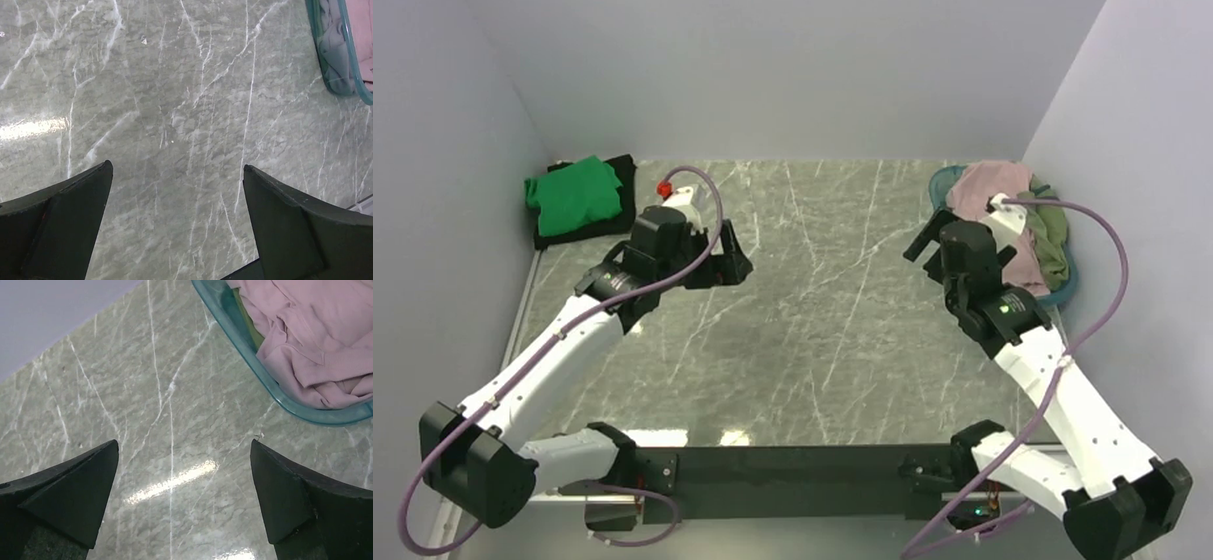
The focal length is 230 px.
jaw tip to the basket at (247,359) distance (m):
0.20
